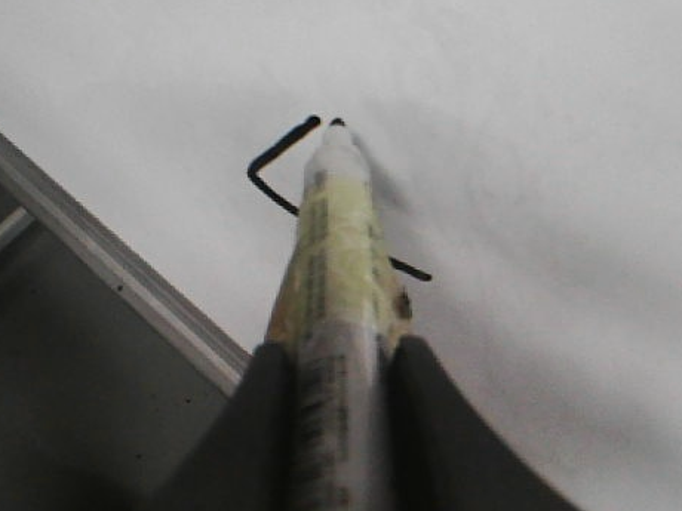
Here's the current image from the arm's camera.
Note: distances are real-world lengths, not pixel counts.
The vector from the spot at (79, 371) to the spot at (65, 194) has a length of 93.0 centimeters.
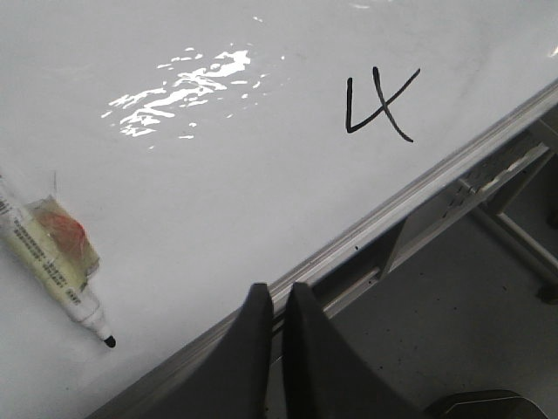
The vector from the spot at (91, 114) to the spot at (105, 190) has a length of 4.0 centimeters.
